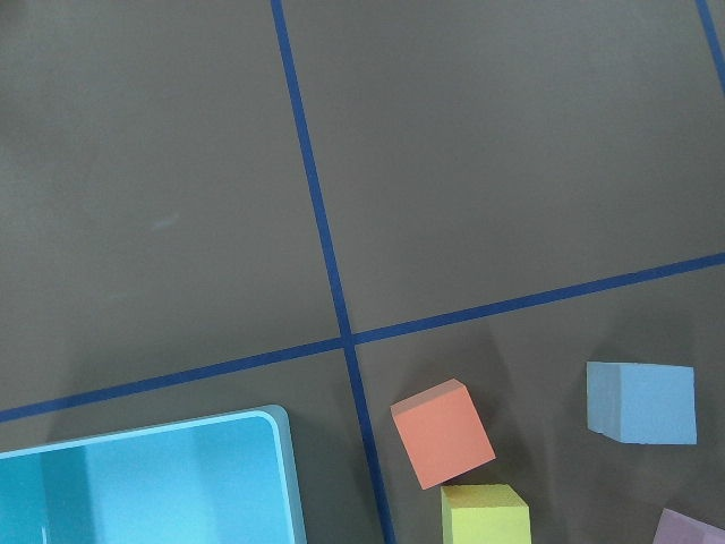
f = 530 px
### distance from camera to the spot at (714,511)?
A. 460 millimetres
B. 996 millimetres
A.

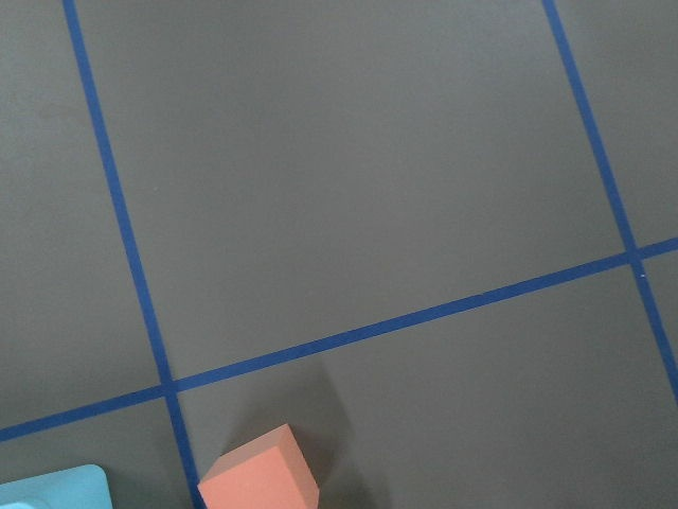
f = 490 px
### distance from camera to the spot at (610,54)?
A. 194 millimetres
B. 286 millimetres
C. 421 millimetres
C.

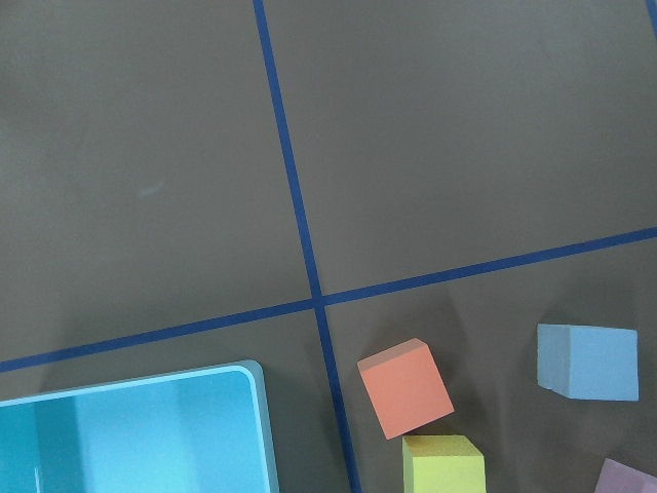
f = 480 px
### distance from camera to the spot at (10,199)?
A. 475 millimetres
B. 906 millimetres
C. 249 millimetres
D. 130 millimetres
A.

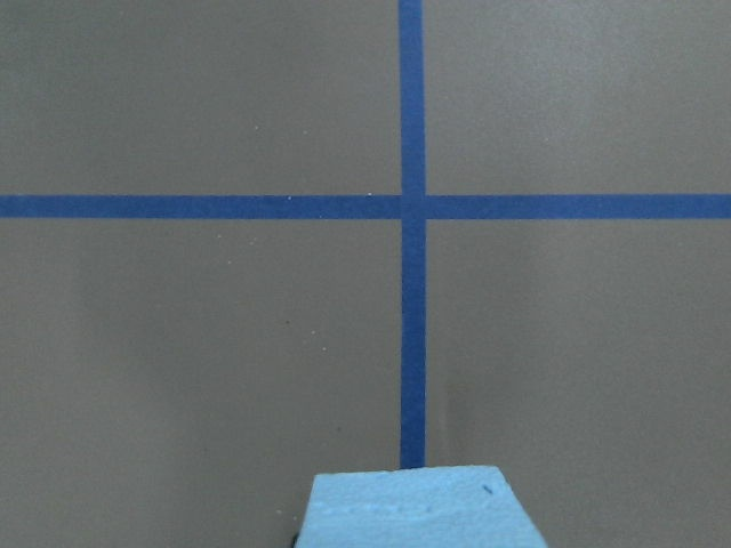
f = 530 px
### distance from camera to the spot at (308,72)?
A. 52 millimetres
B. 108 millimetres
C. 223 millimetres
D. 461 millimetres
C.

